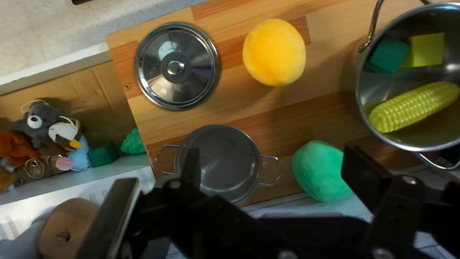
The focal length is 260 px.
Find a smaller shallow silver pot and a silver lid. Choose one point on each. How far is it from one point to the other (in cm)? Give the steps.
Smaller shallow silver pot: pixel (230, 157), depth ~ 36.0 cm
Silver lid: pixel (178, 69), depth ~ 33.0 cm
Difference in the image plane ~ 13.0 cm
Depth difference = 36.0 - 33.0 = 3.0 cm
Distance = sqrt(difference in the image plane**2 + depth difference**2) = sqrt(13.0**2 + 3.0**2) = 13.3 cm
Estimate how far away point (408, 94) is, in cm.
31.6
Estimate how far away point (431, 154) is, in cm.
34.0
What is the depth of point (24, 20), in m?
0.891
